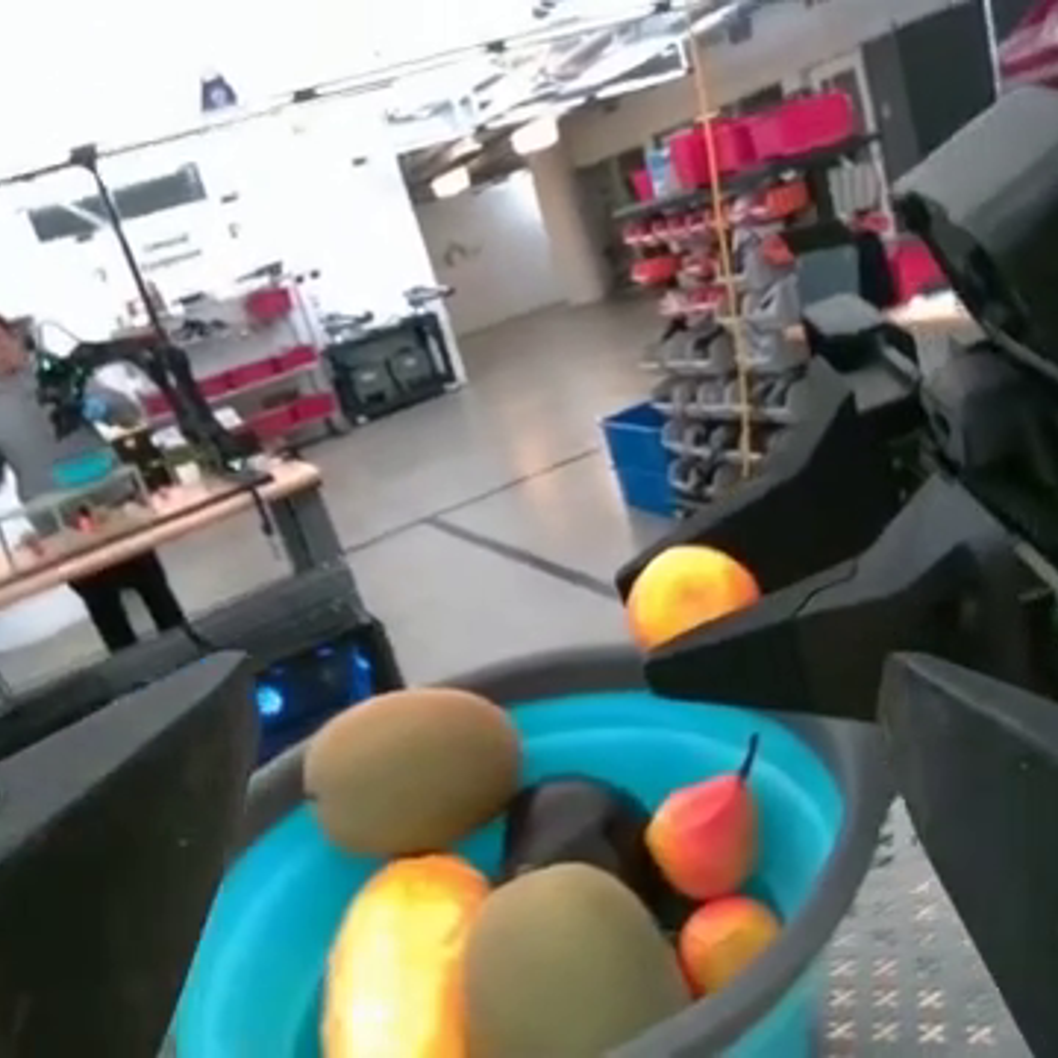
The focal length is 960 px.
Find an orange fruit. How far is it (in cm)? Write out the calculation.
Location: (695, 586)
Edge pixels: (627, 612), (740, 563)
Span in pixels = sqrt((740 - 627)^2 + (612 - 563)^2) = 123 px
Physical span ≈ 2.9 cm
Depth = focal length * physical span / span in pixels = 960 * 2.9 / 123 = 22.6 cm
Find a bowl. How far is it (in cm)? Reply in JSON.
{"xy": [621, 736], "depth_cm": 32.5}
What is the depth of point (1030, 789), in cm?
8.2
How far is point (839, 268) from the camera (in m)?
2.600
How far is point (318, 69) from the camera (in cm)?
474.2
